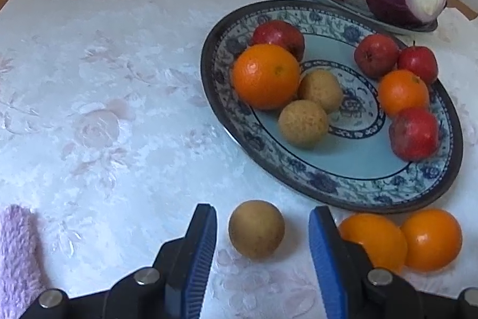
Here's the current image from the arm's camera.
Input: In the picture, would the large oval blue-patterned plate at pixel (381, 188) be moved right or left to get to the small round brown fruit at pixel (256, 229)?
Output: left
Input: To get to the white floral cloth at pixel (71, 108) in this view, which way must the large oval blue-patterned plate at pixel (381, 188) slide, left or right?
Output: left
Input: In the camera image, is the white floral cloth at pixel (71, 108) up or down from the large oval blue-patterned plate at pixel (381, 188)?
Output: up
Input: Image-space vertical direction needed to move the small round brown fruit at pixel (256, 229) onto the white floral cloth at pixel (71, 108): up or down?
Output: up
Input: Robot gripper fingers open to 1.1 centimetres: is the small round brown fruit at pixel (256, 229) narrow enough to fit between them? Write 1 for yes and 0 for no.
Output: 0
